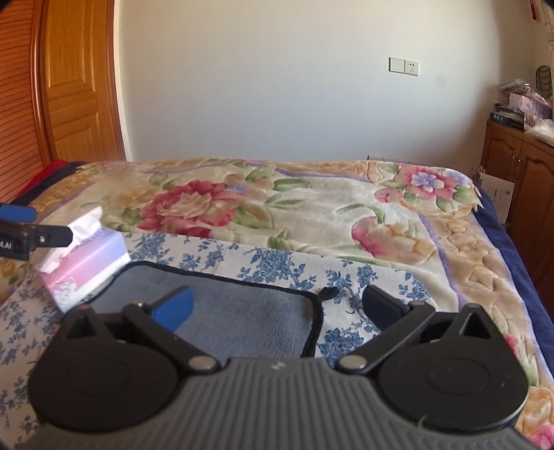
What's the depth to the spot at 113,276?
Approx. 33.4cm.
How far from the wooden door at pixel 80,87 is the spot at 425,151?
Approx. 216.3cm.
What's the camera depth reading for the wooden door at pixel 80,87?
Approx. 107.3cm.
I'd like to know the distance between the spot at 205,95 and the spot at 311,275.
Approx. 143.5cm.
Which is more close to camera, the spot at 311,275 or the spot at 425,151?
The spot at 311,275.
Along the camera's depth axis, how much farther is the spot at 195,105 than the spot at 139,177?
Approx. 67.7cm.
